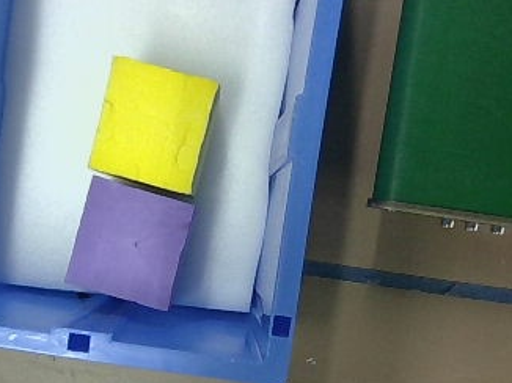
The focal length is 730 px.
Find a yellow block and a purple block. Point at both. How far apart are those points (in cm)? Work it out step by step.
Yellow block: pixel (154, 115), depth ≈ 39.3 cm
Purple block: pixel (134, 228), depth ≈ 39.4 cm
Difference in the image plane ≈ 6.2 cm
Depth difference = 39.4 - 39.3 = 0.1 cm
Total distance = √(difference in the image plane² + depth difference²) = √(6.2² + 0.1²) = 6.2 cm
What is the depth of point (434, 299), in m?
0.478
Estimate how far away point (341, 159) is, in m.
0.475
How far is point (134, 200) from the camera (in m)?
0.394
